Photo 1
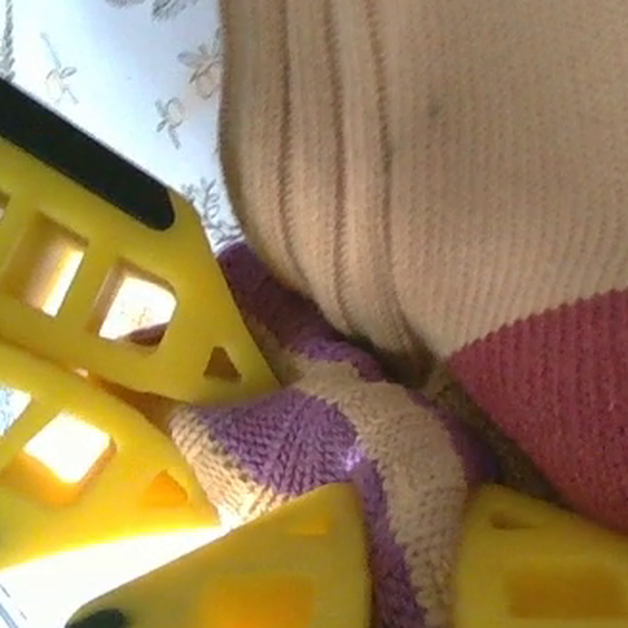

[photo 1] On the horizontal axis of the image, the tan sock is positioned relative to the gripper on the right.
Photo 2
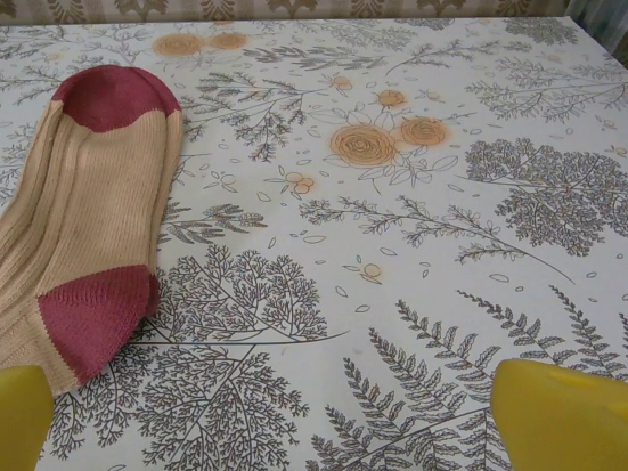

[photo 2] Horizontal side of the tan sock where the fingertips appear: right
